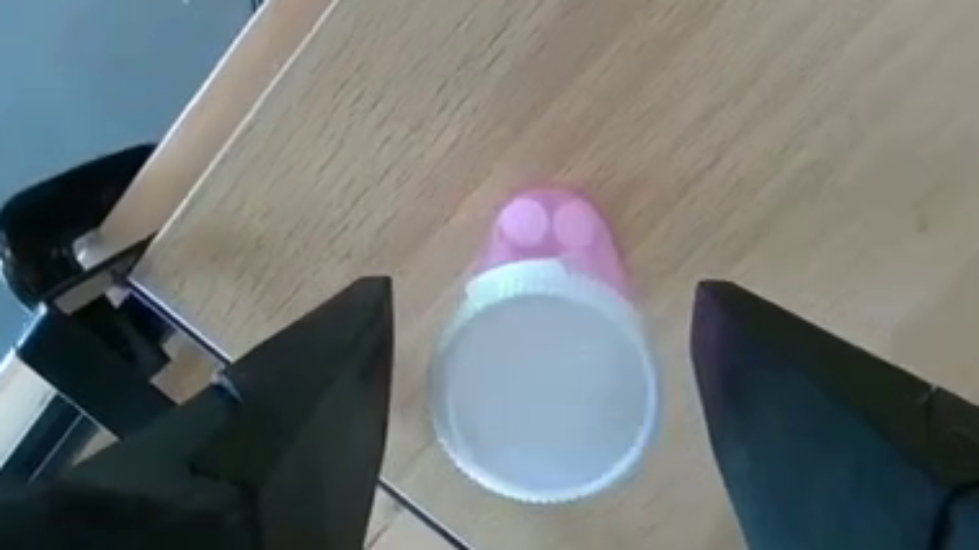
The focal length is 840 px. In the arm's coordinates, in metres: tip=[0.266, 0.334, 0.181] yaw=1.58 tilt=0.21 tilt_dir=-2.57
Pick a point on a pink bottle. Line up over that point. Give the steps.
Pink bottle: at (546, 386)
Where the gripper would land: (560, 320)
Gap right in the picture ~ -0.001 m
Gap up in the picture ~ -0.001 m
Picture right, in the arm's axes = (cos(yaw), sin(yaw)) = (cos(1.58), sin(1.58)) = (-0.009, 1.000)
Picture up, in the arm's axes = (-sin(yaw), cos(yaw)) = (-1.000, -0.009)
Move = gap right * picture right + gap up * picture up = -0.001 * (-0.009, 1.000) + (-0.001) * (-1.000, -0.009) = (0.001, -0.001) m
New position = tip + move = (0.266, 0.334) + (0.001, -0.001) = (0.267, 0.333) m
Distance to move = sqrt(0.001**2 + (-0.001)**2) = 0.001 m
Lined up already (within 0.02 m)? 0.001 < 0.02, so yes
